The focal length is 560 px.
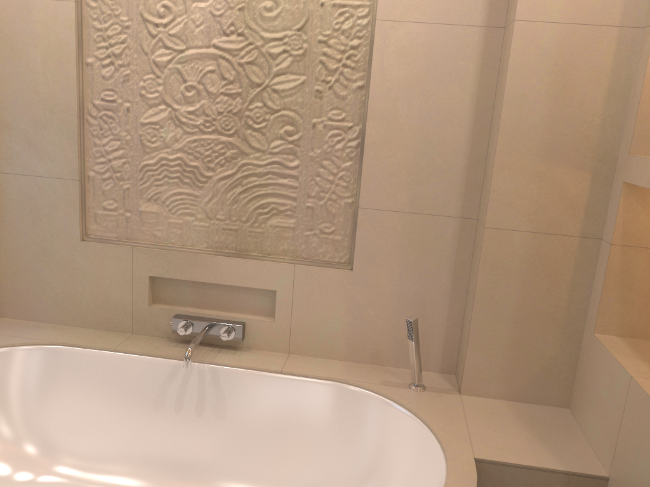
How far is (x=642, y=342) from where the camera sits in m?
1.75

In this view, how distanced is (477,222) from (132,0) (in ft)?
4.78

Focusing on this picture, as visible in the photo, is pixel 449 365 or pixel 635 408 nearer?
pixel 635 408

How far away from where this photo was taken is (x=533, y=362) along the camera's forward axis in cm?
192

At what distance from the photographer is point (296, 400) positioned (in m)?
2.03

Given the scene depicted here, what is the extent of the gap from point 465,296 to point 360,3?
3.57ft

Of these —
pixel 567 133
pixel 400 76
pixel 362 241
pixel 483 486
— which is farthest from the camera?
pixel 362 241

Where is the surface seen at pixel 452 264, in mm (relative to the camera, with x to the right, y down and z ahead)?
(459, 74, 2031)

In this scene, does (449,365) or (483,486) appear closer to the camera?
(483,486)

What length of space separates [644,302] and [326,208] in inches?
42.7

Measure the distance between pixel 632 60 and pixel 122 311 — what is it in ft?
6.53

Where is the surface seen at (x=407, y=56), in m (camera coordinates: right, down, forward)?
(0.28, -0.63, 1.90)

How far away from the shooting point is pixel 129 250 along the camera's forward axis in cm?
218

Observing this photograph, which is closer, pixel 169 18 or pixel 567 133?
pixel 567 133

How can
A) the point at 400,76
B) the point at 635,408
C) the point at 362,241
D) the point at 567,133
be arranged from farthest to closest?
the point at 362,241 > the point at 400,76 > the point at 567,133 > the point at 635,408

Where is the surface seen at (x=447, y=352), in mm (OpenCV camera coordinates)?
(457, 407, 2106)

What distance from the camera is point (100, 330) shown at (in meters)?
2.27

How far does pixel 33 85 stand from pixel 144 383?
3.87 feet

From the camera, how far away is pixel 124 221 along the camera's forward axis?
2.19 m

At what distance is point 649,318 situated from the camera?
5.78ft

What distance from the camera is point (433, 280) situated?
205 cm

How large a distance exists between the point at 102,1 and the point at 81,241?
2.93 feet

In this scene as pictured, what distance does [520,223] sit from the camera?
182cm
